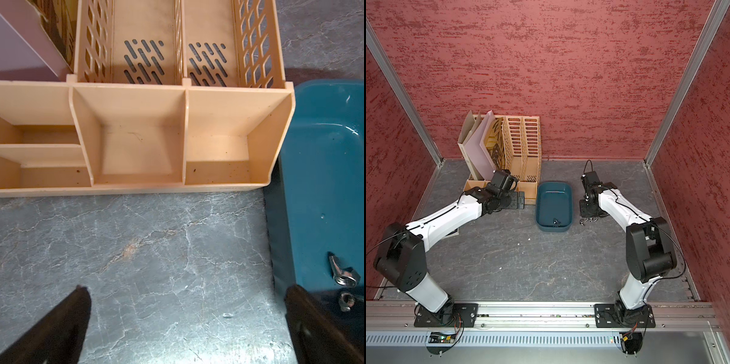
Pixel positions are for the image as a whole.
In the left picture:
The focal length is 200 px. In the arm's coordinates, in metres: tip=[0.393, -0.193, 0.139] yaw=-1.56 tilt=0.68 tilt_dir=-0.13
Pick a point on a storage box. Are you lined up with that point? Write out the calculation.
Storage box: at (340, 188)
Where the gripper would land if lowered vertically: (174, 255)
Gap right in the image ≈ 0.205 m
Gap up in the image ≈ 0.070 m
Image right, in the arm's axes = (cos(yaw), sin(yaw)) = (cos(-1.56), sin(-1.56)) = (0.011, -1.000)
Image up, in the arm's axes = (-sin(yaw), cos(yaw)) = (1.000, 0.011)
Move = gap right × image right + gap up × image up = 0.205 × (0.011, -1.000) + 0.070 × (1.000, 0.011) = (0.072, -0.204) m
Target = tip + move = (0.393, -0.193) + (0.072, -0.204) = (0.465, -0.397) m
Length of the move = √(0.072² + (-0.204)²) = 0.216 m
Lined up (within 0.02 m)? 0.216 ≥ 0.02, so no
